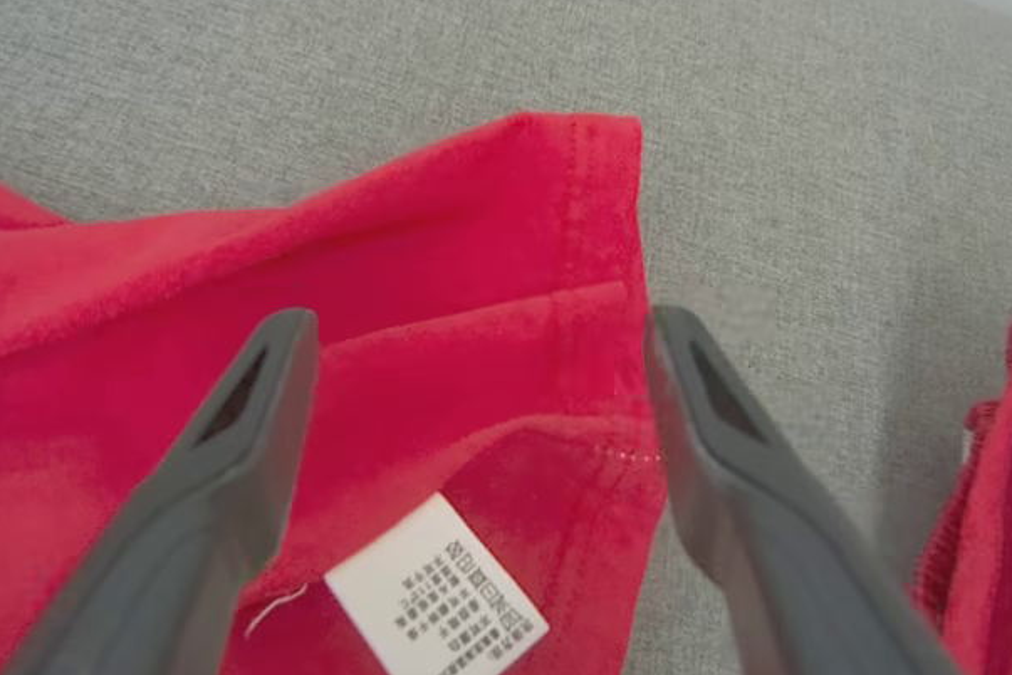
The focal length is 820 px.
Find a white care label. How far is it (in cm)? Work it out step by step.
Pixel: (433, 612)
Opposite edges: (376, 656), (497, 563)
Span in the image = √((497 − 376)² + (656 − 563)²) = 153 px
Real span ≈ 2.4 cm
Depth = focal length × real span ÷ span in the image = 820 × 2.4 ÷ 153 = 12.9 cm
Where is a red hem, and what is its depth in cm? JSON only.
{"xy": [591, 282], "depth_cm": 18.7}
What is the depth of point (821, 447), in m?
0.203
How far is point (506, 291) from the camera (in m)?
0.183
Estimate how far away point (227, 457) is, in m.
0.081
